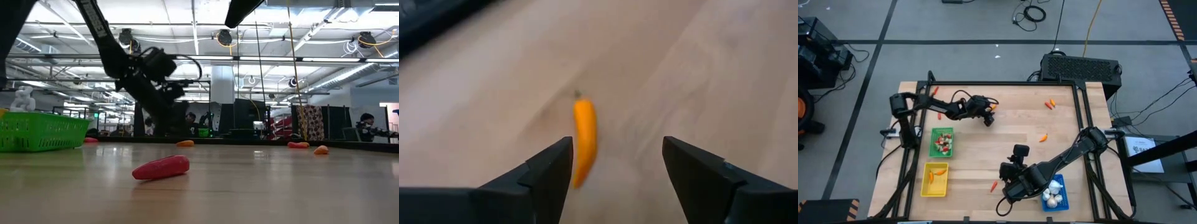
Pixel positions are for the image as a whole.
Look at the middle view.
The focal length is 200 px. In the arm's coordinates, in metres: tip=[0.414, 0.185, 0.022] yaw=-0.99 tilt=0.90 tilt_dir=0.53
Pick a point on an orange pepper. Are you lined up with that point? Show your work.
Orange pepper: at (584, 142)
Spot straight below the gripper: (614, 160)
Offset right in the image ≈ -0.019 m
Offset up in the image ≈ 0.008 m
Image right, in the arm's axes = (cos(yaw), sin(yaw)) = (cos(-0.99), sin(-0.99)) = (0.549, -0.836)
Image up, in the arm's axes = (-sin(yaw), cos(yaw)) = (0.836, 0.549)
Move = offset right * image right + offset up * image up = -0.019 * (0.549, -0.836) + 0.008 * (0.836, 0.549) = (-0.004, 0.020) m
Goal = tip + move = (0.414, 0.185) + (-0.004, 0.020) = (0.410, 0.205) m
Length of the move = sqrt((-0.004)^2 + 0.020^2) = 0.02040 m
Lined up (within 0.02 m)? 0.02040 >= 0.02, so no
